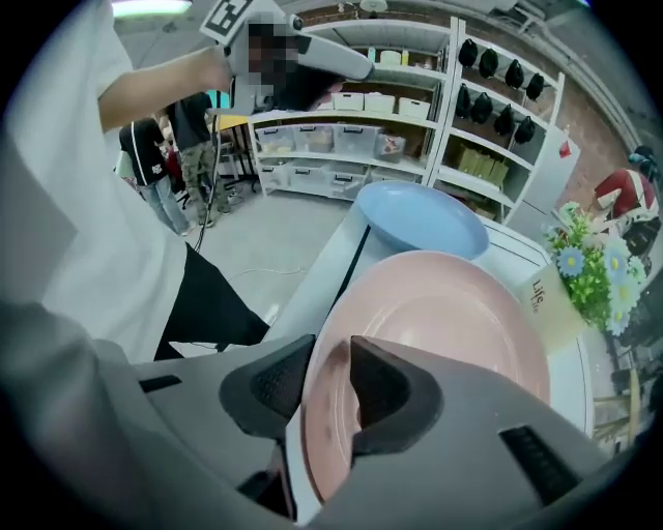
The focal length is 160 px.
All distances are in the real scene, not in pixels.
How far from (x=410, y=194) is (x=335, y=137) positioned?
144.2 centimetres

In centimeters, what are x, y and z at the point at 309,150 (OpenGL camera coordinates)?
(-26.0, 119.3, -152.4)

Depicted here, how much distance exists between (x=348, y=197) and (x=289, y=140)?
94.0 centimetres

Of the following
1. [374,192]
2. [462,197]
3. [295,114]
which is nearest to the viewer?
[374,192]

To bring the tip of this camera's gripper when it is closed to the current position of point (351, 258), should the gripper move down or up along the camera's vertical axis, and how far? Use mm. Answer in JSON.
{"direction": "up", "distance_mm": 54}

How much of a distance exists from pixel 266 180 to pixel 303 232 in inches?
40.49

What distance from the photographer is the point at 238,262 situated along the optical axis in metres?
1.400

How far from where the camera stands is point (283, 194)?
83.91 inches

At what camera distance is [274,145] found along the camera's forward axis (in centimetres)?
158.1

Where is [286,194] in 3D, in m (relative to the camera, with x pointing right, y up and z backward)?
(-0.670, 0.936, -2.128)

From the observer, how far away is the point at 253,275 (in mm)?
1302

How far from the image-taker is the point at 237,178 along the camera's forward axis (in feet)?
8.430

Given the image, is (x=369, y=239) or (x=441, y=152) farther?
(x=441, y=152)

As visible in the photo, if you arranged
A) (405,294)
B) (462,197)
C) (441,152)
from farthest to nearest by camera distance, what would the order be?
(462,197), (441,152), (405,294)

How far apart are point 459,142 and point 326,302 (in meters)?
2.257

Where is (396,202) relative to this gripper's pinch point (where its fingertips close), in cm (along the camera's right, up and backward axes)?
(14.5, 17.7, -21.3)

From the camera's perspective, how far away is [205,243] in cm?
157.9

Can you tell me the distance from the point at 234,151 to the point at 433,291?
11.184 ft

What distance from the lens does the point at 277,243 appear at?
1530 mm

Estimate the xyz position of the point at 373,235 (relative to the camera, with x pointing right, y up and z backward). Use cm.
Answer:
(6.7, 3.9, -25.6)

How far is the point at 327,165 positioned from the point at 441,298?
6.035ft

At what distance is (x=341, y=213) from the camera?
1.794 metres

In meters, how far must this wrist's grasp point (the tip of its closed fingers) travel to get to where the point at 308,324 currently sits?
0.063

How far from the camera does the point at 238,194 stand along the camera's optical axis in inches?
88.72

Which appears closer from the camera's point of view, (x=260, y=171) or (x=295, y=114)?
(x=295, y=114)

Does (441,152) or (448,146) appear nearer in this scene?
(441,152)

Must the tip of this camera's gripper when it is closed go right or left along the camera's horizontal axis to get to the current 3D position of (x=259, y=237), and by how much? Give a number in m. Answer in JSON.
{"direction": "left", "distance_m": 0.782}
